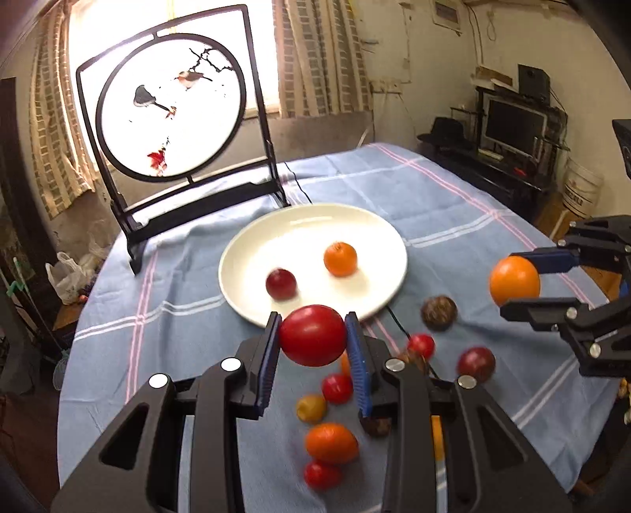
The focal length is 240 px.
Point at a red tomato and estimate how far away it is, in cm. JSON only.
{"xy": [312, 335], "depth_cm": 10.1}
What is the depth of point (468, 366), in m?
0.177
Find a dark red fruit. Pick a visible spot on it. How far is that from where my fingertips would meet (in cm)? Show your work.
Where the fingertips would meet: at (311, 322), depth: about 13.1 cm
Dark red fruit: at (281, 285), depth: about 28.3 cm
Ahead = object depth - fingertip depth = 28.3 - 13.1 = 15.2 cm
Right of the fingertips: about -3.6 cm
Down from the fingertips: about -0.4 cm
Straight-line distance = sqrt(ahead^2 + right^2 + down^2) = sqrt(15.2^2 + (-3.6)^2 + (-0.4)^2) = 15.6 cm
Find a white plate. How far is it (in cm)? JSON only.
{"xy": [292, 237], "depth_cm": 39.9}
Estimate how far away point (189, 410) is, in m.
0.062
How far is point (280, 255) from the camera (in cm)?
37.0
